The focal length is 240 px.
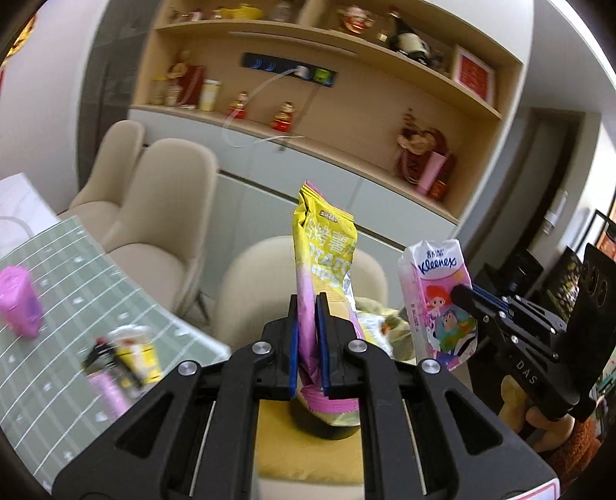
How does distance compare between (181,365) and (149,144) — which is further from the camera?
(149,144)

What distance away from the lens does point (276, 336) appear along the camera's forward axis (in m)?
0.084

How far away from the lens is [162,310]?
332mm

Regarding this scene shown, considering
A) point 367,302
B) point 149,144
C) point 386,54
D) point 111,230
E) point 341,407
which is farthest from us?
point 149,144

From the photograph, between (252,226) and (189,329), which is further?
(252,226)

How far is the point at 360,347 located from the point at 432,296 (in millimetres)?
126

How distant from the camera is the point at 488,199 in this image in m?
1.907

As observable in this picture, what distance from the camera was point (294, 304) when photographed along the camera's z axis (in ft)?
0.341

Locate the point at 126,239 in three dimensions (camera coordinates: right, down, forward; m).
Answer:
(-0.778, -0.026, 0.809)

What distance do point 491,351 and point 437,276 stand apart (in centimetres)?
201.3

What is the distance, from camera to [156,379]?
0.218 meters

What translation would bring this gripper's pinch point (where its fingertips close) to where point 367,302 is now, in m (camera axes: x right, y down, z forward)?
(0.131, 0.086, 0.351)

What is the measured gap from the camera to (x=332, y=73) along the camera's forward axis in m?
0.871

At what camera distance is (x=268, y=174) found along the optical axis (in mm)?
874

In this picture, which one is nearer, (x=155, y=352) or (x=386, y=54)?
(x=155, y=352)

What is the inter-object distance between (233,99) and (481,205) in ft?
8.019

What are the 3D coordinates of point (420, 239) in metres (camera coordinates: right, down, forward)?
(0.443, -0.024, 0.845)

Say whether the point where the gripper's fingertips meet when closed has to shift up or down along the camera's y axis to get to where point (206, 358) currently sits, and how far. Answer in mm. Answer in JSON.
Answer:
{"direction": "down", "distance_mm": 133}

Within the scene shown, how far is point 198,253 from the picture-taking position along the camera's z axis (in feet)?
2.572

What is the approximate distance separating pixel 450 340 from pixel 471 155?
0.947 metres

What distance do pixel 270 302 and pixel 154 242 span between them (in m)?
0.750

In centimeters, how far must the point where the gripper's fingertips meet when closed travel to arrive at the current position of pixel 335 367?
6.4

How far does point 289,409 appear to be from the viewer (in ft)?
1.459

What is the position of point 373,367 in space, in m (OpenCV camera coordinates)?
(0.021, 0.038, 0.064)

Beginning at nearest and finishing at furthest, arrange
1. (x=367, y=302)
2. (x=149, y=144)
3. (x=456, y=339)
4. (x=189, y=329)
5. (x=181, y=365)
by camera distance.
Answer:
(x=181, y=365), (x=456, y=339), (x=189, y=329), (x=367, y=302), (x=149, y=144)

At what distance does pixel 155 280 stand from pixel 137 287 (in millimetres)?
501

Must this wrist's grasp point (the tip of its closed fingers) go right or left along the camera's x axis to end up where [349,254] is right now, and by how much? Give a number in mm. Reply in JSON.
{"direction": "right", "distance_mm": 28}
